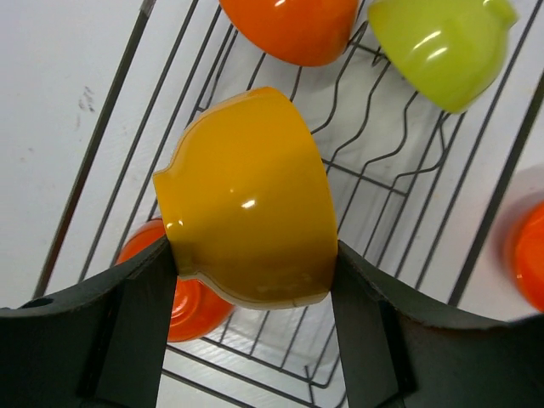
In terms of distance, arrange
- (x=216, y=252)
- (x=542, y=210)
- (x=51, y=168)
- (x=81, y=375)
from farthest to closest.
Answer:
(x=51, y=168) > (x=542, y=210) > (x=216, y=252) > (x=81, y=375)

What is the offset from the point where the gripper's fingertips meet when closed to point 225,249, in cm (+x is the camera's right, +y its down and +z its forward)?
(-1.1, -0.2, -2.6)

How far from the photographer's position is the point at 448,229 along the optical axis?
32.5cm

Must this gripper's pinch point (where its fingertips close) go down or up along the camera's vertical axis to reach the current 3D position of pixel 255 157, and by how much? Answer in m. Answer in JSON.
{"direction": "up", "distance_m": 0.035}

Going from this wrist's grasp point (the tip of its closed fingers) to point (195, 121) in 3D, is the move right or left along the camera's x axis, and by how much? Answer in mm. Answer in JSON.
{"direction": "left", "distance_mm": 27}

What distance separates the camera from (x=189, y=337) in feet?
0.841

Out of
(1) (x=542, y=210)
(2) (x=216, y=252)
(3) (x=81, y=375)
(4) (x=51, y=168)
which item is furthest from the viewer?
(4) (x=51, y=168)

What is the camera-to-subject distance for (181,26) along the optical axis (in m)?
0.317

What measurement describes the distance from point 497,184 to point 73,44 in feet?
1.427

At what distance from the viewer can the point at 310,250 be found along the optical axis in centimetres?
12.3

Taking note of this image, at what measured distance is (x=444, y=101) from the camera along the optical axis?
0.755 ft

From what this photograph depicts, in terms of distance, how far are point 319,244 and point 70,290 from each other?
0.262 feet

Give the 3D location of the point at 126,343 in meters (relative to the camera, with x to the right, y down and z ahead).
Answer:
(-0.038, 0.036, 0.086)

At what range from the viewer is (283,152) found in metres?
0.122

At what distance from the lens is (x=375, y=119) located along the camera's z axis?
321mm

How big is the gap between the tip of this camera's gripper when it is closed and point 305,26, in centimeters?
16.3

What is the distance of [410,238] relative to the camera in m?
0.325

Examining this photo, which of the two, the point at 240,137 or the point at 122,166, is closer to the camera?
the point at 240,137

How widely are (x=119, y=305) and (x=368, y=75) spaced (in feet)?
1.022

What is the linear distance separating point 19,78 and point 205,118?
0.290 metres

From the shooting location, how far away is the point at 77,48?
31.7 centimetres

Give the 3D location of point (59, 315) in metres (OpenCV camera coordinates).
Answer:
(-0.040, 0.021, 0.062)

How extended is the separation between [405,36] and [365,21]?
116mm

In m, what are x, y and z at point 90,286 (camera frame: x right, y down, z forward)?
(-0.048, 0.022, 0.089)

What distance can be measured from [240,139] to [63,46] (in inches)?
11.72

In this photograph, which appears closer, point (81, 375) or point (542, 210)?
point (81, 375)
